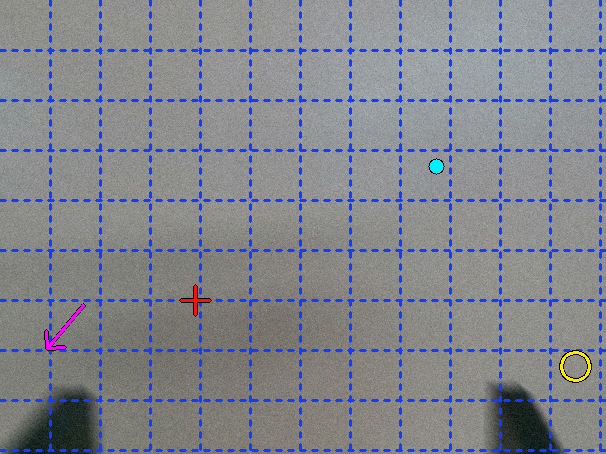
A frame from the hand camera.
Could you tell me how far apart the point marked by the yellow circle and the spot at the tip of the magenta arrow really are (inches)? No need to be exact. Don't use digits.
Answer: twenty inches
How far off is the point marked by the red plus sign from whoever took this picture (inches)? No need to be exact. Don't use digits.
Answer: twenty-seven inches
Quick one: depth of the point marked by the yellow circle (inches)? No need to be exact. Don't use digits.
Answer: twenty-six inches
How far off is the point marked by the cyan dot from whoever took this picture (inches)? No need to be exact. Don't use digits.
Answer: twenty-five inches
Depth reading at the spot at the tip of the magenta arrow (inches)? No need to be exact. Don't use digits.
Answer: twenty-seven inches
